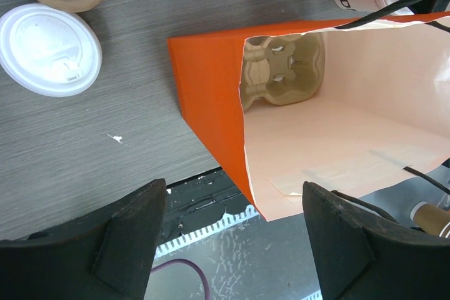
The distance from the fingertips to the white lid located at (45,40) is 27.1 centimeters.
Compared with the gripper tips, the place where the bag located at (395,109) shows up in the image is higher.
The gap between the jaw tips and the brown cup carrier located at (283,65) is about 31.8 centimeters.
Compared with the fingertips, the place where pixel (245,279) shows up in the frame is lower.
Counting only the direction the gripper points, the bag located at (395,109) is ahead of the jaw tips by 14.7 centimeters.
